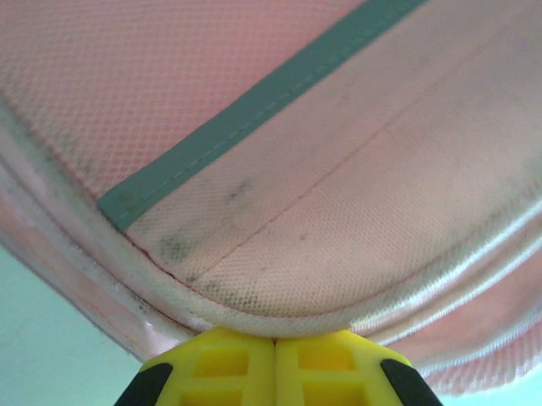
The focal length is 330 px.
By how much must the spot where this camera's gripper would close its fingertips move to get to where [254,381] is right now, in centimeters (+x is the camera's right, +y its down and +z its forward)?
(-0.5, -0.3, -3.5)

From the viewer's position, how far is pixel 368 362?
0.063m

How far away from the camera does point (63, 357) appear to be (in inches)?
7.06

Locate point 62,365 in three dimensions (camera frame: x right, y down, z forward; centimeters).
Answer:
(-11.4, 8.9, 17.9)

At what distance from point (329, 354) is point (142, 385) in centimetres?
3.7

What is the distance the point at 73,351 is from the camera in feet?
0.591

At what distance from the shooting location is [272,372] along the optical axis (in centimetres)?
6.1

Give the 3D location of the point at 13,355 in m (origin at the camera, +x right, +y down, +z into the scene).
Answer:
(-0.138, 0.082, 0.176)

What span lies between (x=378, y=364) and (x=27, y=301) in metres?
0.193

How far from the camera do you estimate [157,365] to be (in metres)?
0.063

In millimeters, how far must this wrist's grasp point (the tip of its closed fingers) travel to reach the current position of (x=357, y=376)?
37

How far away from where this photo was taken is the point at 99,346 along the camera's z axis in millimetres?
182

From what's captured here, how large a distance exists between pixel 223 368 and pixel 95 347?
148 mm

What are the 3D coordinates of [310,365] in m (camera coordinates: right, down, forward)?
(0.008, 0.034, 0.070)

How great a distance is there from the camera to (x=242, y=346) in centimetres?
7.1

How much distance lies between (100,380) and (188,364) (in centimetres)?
15.6

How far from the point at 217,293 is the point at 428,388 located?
51 millimetres

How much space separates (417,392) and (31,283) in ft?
0.650

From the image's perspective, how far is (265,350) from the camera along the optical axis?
0.068 metres

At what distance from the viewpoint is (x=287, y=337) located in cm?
7.2
